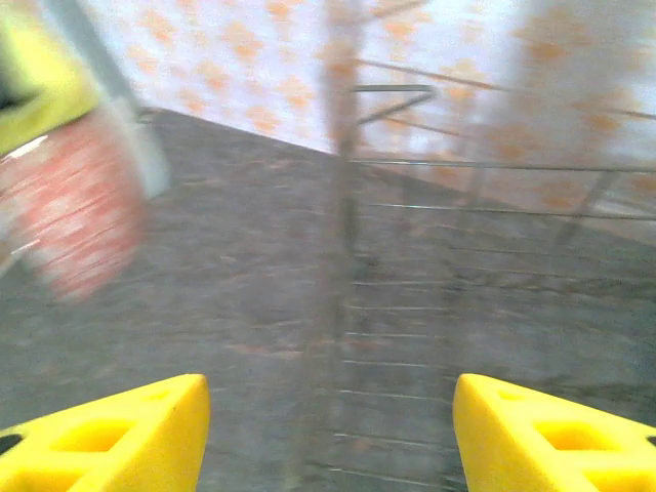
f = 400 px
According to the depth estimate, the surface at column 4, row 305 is 53 cm from the camera.
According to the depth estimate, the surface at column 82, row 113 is 14 cm from the camera.
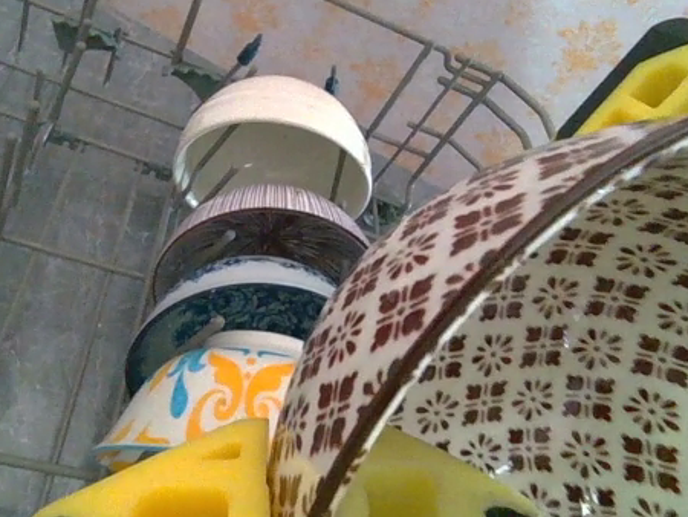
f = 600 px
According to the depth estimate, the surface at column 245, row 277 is 24 cm from the camera.
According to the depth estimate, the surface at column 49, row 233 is 35 cm from the camera.
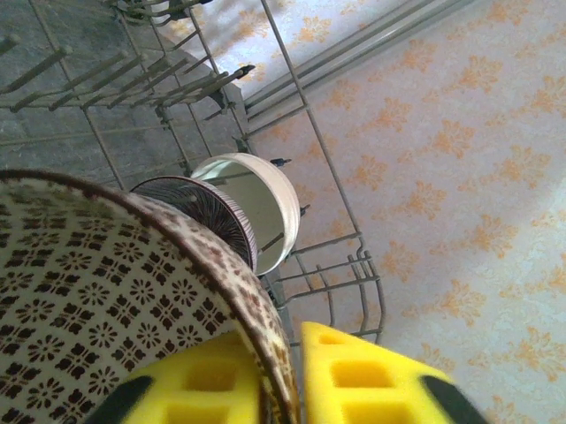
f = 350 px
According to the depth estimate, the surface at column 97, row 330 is 11 cm from the camera.
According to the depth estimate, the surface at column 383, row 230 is 51 cm from the camera.
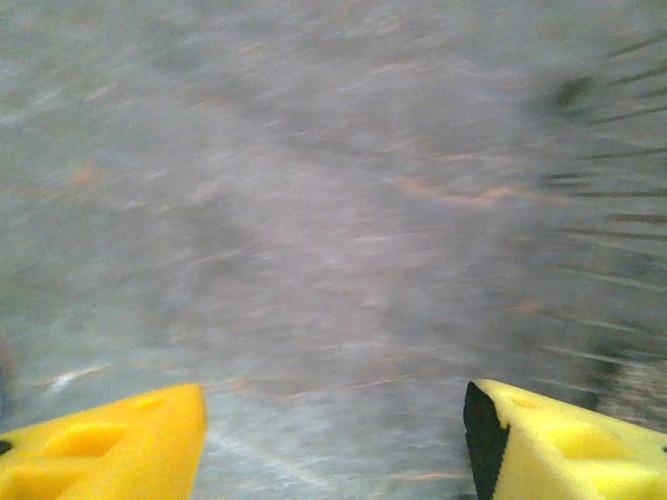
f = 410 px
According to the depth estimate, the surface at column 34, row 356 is 27 cm from the camera.
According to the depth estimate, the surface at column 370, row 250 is 33 cm from the camera.
